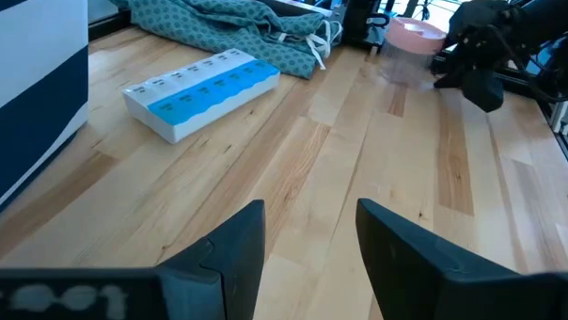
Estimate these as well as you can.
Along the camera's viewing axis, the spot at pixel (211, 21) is 21.7 inches out.
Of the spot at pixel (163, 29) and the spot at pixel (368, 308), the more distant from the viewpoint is the spot at pixel (163, 29).
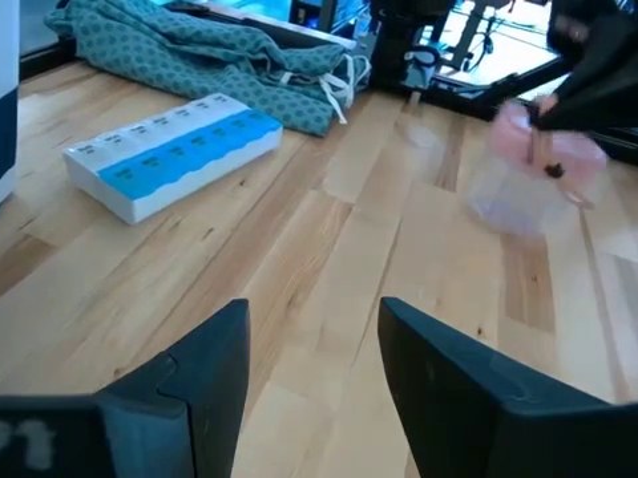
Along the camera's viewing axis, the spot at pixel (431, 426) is 3.2 inches out.
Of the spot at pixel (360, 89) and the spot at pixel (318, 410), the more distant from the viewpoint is the spot at pixel (360, 89).
